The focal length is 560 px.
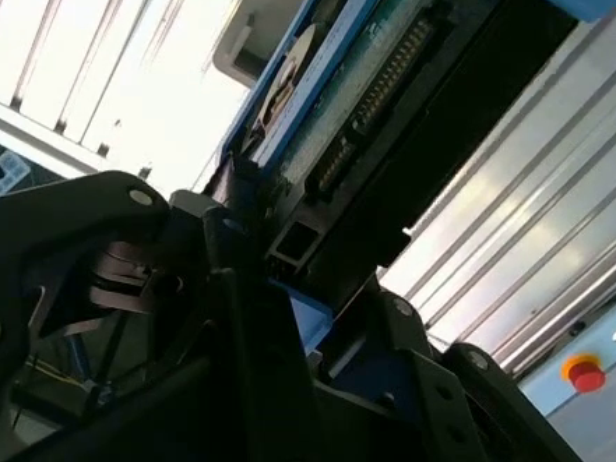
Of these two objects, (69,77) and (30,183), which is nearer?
(69,77)

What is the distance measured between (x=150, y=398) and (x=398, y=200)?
63 mm

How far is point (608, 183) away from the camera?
19.86 inches

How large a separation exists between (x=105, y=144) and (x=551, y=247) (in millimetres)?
415

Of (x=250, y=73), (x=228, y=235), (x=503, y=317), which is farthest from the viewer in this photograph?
(x=503, y=317)

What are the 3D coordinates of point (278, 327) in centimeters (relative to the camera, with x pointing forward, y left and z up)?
(9.3, 0.5, -1.6)

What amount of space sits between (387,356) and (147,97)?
388 mm

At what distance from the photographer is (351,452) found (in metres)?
0.084

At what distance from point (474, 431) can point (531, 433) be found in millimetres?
22

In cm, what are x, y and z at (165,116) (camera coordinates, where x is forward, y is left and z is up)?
(45.5, 11.9, 9.6)

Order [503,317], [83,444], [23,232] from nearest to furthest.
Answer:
[83,444]
[23,232]
[503,317]

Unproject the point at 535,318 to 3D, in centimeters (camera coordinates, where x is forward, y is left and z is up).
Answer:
(57.6, -22.7, -8.9)

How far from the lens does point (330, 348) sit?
0.134 metres

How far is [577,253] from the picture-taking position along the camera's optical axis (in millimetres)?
539

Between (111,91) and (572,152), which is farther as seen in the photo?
(572,152)

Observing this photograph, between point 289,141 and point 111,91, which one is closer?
point 289,141

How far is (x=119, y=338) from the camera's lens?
1.451 metres

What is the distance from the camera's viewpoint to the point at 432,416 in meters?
0.093

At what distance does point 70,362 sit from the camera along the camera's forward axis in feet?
5.168

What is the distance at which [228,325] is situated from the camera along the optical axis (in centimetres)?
8.8

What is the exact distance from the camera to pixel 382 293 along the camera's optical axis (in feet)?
0.434

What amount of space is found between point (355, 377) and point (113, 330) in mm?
1473

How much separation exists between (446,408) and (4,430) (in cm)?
7.0
